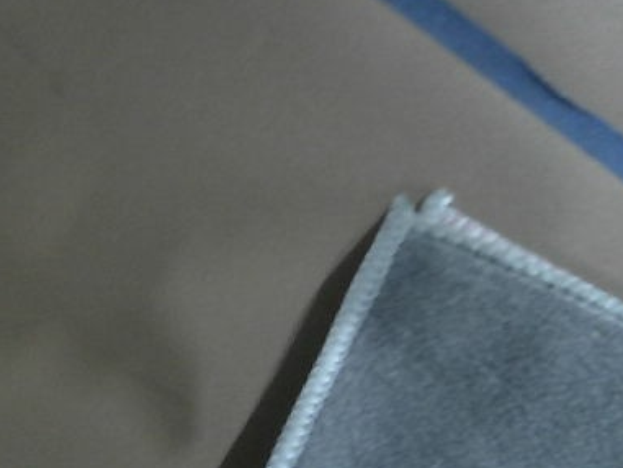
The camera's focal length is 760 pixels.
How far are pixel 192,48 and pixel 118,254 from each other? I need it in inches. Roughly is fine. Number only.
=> 2
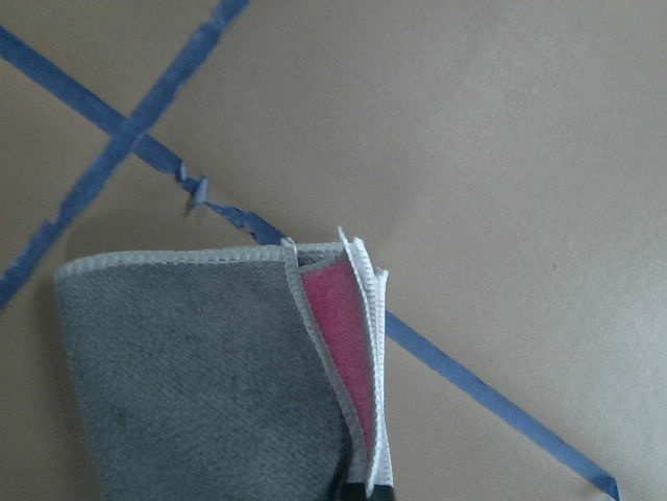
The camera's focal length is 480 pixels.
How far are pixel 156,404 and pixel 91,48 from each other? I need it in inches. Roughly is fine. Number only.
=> 6
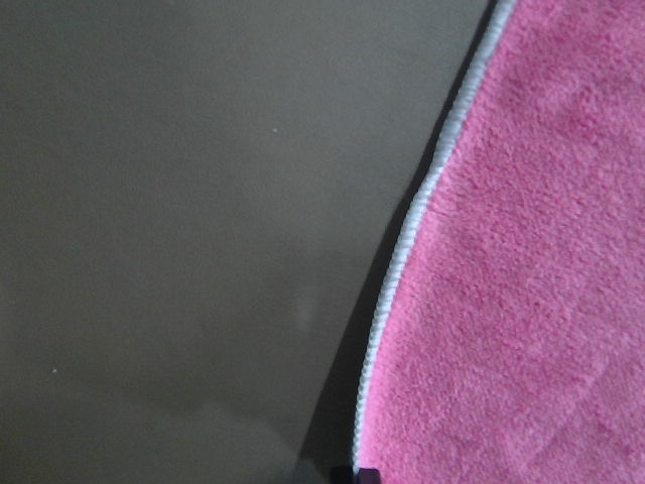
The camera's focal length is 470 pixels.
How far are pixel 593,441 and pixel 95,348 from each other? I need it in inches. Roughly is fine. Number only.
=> 8
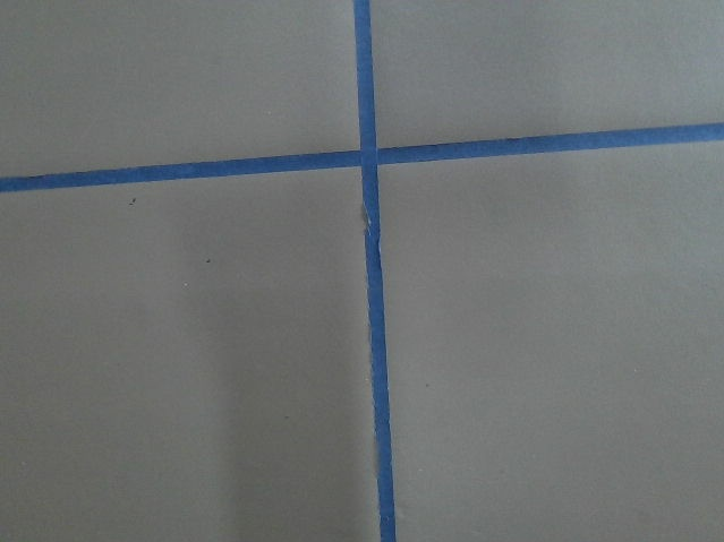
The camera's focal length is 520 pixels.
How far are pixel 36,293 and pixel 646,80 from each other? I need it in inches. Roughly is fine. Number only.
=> 17
